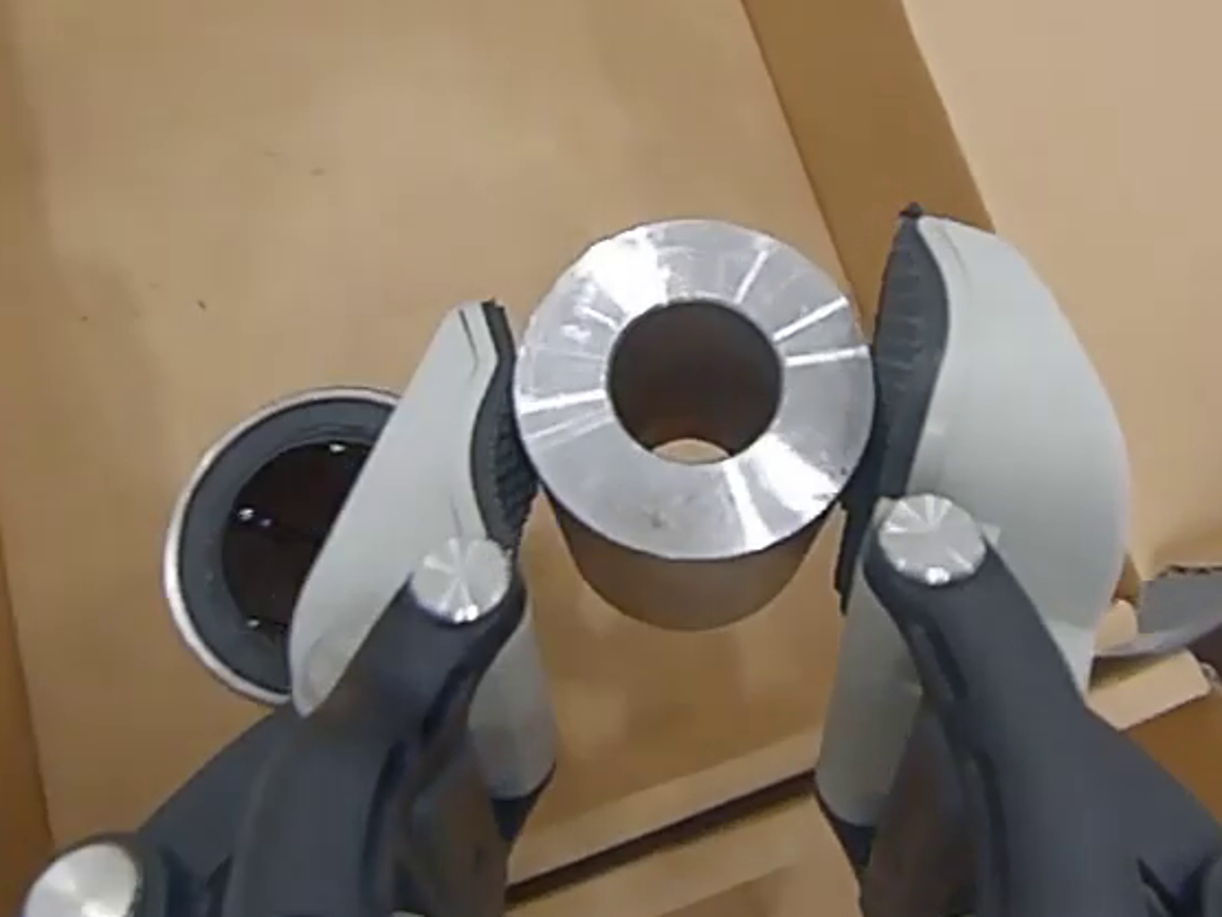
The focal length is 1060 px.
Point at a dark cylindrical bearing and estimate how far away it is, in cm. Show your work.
Location: (253, 517)
Opposite edges: (206, 667), (306, 395)
Size in pixels = √((306 - 206)² + (667 - 395)²) = 290 px
Physical size ≈ 4.4 cm
Depth = focal length · physical size / size in pixels = 1060 · 4.4 / 290 = 16.1 cm
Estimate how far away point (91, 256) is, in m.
0.241
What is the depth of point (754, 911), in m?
0.221
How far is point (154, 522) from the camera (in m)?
0.226
